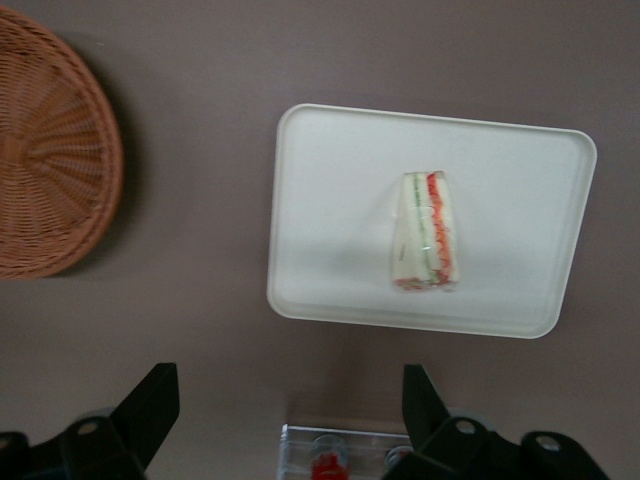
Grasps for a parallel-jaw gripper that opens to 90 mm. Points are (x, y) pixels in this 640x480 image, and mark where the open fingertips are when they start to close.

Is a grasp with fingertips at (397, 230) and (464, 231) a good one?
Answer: Yes

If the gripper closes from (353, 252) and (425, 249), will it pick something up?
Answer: No

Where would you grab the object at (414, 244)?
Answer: [[394, 249], [466, 239]]

